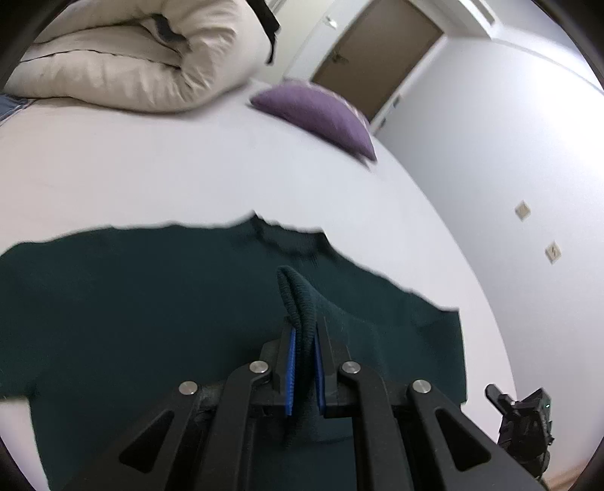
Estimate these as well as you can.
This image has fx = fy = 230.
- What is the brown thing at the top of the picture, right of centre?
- A door
- What is the depth value of the white bed at (189, 170)? Round it.
- Approx. 28 cm.
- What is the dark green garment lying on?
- The dark green garment is lying on the white bed.
- depth of the surface at (366, 430)
Round it.
- Approx. 5 cm.
- I want to know how far the purple pillow at (317, 113) is from the white bed at (189, 170). Round it.
- Approx. 47 cm.
- Say which is nearer to the lens: the dark green sweater at (151, 302) or the purple pillow at (317, 113).
- The dark green sweater.
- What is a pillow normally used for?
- A pillow is normally used to support the head while resting or sleeping.
